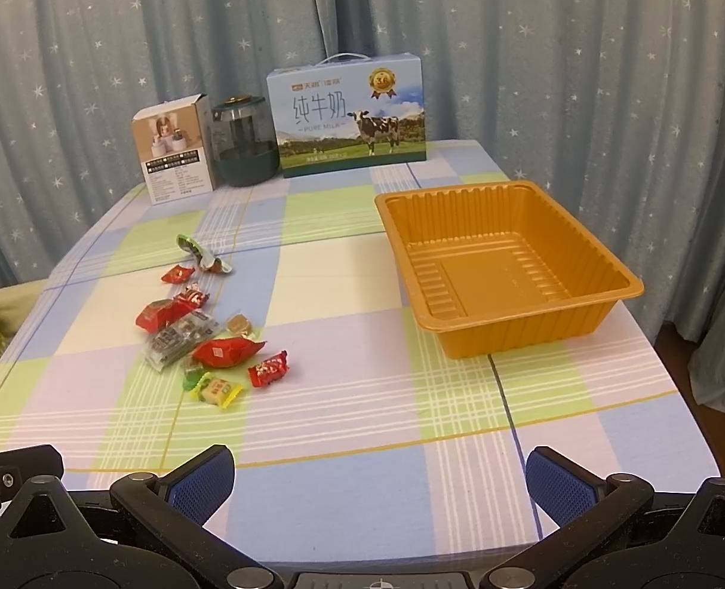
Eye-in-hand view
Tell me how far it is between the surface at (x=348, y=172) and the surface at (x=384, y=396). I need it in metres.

about 0.546 m

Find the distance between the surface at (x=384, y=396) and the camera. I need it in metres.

about 0.375 m

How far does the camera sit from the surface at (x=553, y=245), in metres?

about 0.496 m

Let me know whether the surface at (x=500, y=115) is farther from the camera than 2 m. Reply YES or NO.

NO

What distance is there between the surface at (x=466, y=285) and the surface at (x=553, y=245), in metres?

about 0.121 m

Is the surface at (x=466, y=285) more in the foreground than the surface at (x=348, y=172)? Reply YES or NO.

YES

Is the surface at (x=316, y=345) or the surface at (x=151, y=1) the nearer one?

the surface at (x=316, y=345)

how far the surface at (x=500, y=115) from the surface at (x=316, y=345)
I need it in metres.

about 0.815 m

